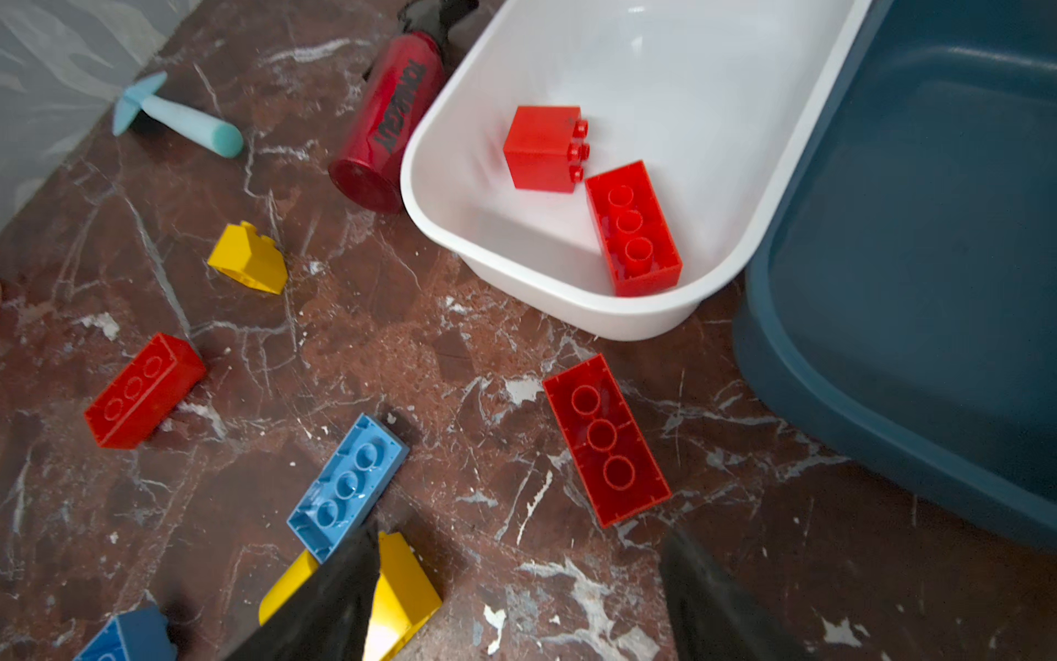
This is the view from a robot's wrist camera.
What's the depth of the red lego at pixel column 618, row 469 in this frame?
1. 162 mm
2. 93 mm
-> 1.
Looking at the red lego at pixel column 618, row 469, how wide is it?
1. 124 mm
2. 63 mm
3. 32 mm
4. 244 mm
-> 3.
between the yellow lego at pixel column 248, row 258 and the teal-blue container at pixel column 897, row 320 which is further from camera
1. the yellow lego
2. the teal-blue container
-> 1.
